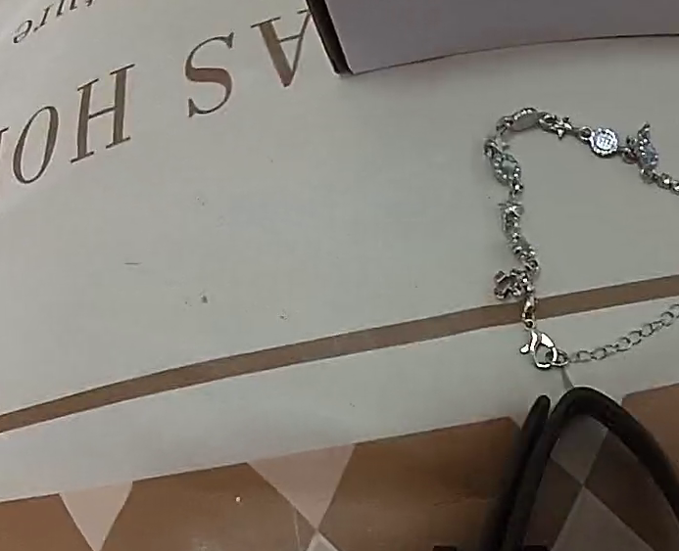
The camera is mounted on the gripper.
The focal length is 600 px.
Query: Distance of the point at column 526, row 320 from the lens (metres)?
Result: The camera is 0.13 metres from the point at column 526, row 320.
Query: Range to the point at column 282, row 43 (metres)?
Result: It's roughly 0.17 metres from the lens.
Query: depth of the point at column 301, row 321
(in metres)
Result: Somewhere near 0.14 metres.
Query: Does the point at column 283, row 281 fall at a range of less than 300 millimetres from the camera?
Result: yep
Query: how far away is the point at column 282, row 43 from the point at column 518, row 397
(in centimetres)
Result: 12 centimetres or so.
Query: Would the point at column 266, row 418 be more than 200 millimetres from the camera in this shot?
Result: nope
